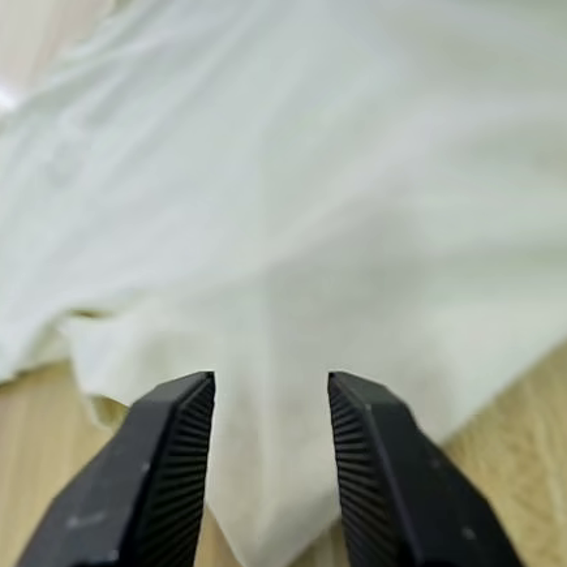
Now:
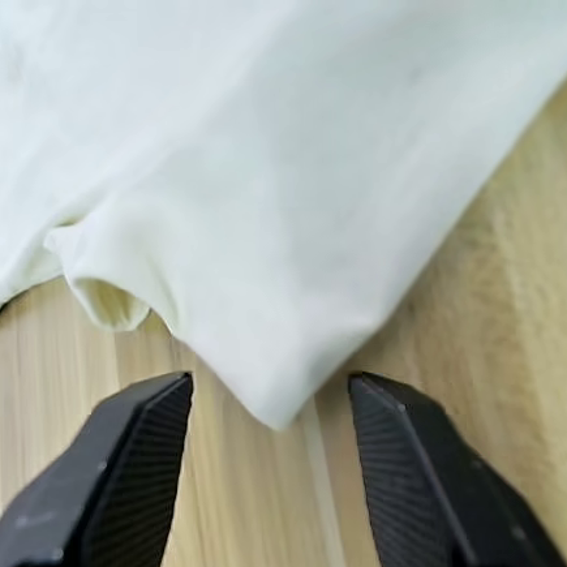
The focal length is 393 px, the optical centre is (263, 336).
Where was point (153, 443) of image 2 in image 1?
on the gripper
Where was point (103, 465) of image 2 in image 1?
on the gripper
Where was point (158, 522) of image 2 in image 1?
on the gripper
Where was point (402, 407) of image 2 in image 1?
on the gripper
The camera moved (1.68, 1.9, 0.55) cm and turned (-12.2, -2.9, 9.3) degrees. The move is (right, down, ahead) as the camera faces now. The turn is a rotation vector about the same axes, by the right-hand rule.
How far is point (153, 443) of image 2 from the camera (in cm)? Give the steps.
Match in image 1: it moves with the camera, so can't triangulate
Estimated depth ≈ 7.3 cm
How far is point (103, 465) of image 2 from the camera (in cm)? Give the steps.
Match in image 1: it moves with the camera, so can't triangulate
Estimated depth ≈ 5.9 cm
